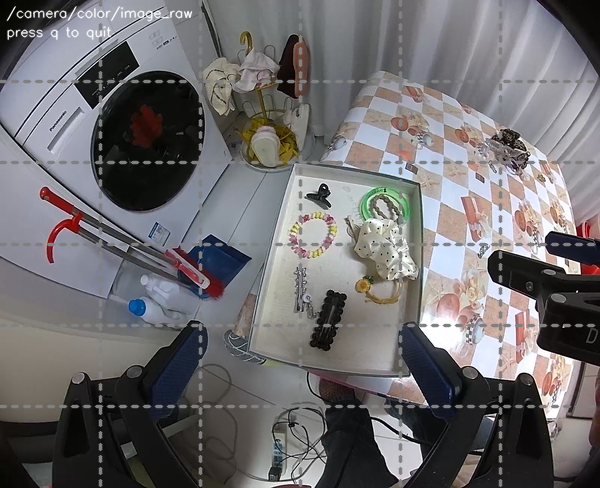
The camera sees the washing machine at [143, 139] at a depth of 534 mm.
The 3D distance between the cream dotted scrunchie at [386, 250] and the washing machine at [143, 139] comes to 755 mm.
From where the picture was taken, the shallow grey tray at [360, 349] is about 290 mm away.
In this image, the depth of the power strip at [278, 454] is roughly 653 mm.
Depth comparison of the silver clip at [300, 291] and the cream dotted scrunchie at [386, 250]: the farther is the silver clip.
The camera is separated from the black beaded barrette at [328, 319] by 298 mm.
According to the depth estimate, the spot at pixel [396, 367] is 277 mm from the camera.
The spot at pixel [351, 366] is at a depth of 284 mm.
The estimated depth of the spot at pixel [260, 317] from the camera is 306 mm.
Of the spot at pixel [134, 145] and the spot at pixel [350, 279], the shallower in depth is the spot at pixel [350, 279].
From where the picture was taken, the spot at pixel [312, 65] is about 716 mm away.
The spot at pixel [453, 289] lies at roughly 309 mm from the camera.
